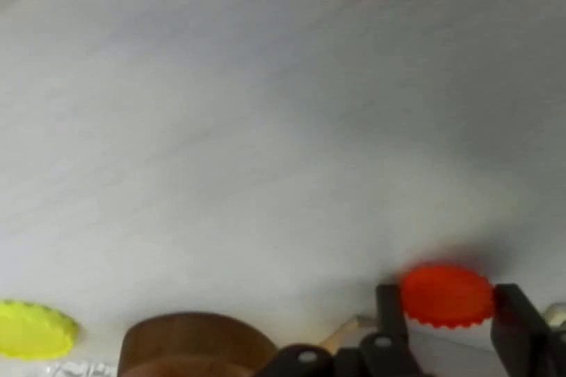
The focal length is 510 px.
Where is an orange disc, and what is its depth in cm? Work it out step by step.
Pixel: (443, 291)
Opposite edges: (401, 296), (492, 296)
Span in the image = 492 − 401 = 91 px
Physical span ≈ 2.9 cm
Depth = focal length × physical span ÷ span in the image = 510 × 2.9 ÷ 91 = 16.3 cm
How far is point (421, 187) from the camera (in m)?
0.138
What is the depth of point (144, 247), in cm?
15.0
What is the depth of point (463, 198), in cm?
14.3
